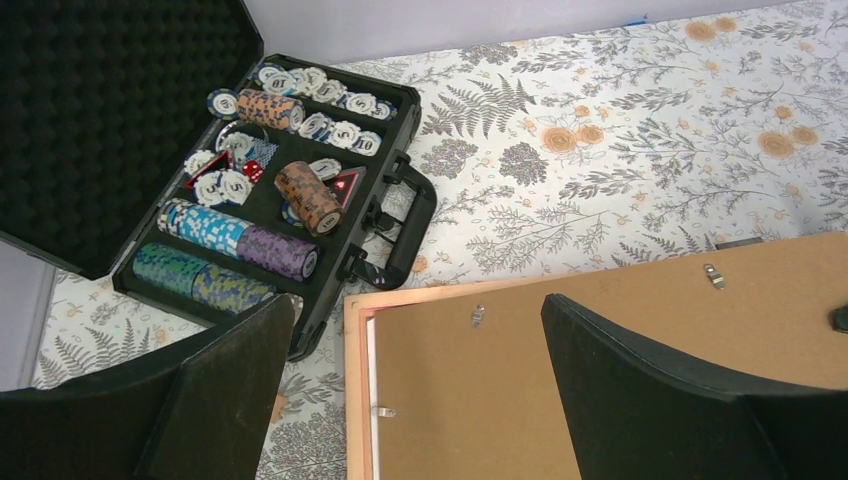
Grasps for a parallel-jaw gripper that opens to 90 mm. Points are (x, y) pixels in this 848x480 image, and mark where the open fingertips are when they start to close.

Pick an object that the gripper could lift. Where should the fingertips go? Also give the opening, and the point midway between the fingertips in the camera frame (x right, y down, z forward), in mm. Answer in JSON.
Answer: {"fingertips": [[286, 221], [336, 188]], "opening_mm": 60, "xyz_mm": [-116, -41, 435]}

